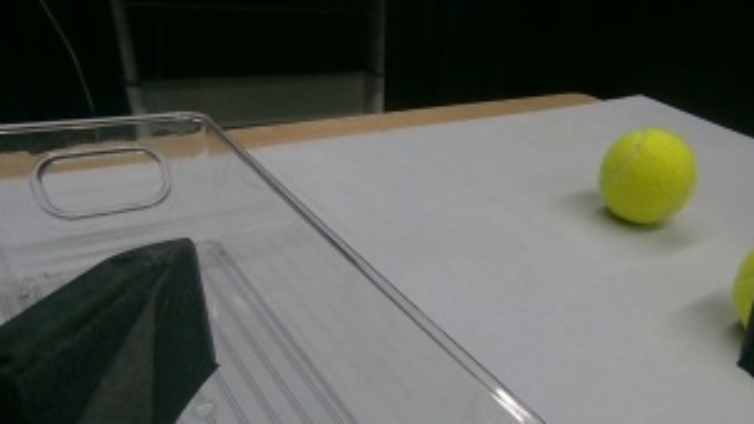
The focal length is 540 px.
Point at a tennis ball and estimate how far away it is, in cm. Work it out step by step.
Location: (646, 179)
Edges: (601, 176), (695, 176)
Span in the image = 695 − 601 = 94 px
True span ≈ 6.2 cm
Depth = focal length × true span ÷ span in the image = 540 × 6.2 ÷ 94 = 35.6 cm
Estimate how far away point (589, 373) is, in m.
0.250
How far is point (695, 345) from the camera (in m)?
0.279
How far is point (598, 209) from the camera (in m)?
0.406
